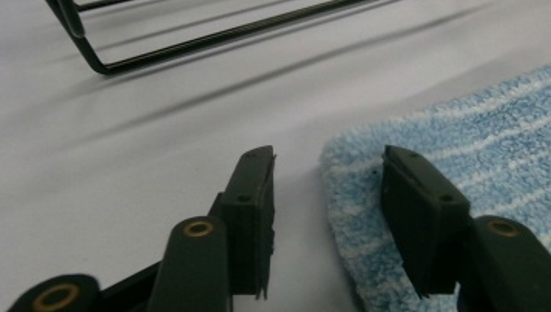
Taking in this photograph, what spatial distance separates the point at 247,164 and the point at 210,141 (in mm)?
41

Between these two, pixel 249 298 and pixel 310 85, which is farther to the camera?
pixel 310 85

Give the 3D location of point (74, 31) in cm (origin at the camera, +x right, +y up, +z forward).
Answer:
(-5.6, 3.5, 9.5)

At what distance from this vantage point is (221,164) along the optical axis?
123 millimetres

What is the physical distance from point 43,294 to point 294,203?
0.079 meters

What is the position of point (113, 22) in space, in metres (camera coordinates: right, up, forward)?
(-0.068, 0.056, 0.143)

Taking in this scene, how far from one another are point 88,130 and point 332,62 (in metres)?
0.102

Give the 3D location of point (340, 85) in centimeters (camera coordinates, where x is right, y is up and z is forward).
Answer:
(2.8, 3.1, 14.4)

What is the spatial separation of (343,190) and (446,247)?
33mm

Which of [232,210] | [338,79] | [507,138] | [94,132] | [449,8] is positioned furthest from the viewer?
[449,8]

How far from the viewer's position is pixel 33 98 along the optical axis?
0.125 m

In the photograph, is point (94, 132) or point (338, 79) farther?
point (338, 79)

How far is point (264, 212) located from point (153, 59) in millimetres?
92

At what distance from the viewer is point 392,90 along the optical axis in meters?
0.147

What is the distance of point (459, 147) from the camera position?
9.9 cm

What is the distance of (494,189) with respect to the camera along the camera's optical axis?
95mm

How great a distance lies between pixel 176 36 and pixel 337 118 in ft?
0.251

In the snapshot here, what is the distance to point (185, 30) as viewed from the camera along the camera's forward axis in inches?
5.75

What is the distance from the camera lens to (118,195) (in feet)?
0.375

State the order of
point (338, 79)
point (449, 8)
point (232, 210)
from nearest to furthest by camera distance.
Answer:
1. point (232, 210)
2. point (338, 79)
3. point (449, 8)

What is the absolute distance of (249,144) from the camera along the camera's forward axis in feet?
0.419

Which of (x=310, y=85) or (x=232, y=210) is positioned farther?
(x=310, y=85)

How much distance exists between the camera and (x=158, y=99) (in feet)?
0.429
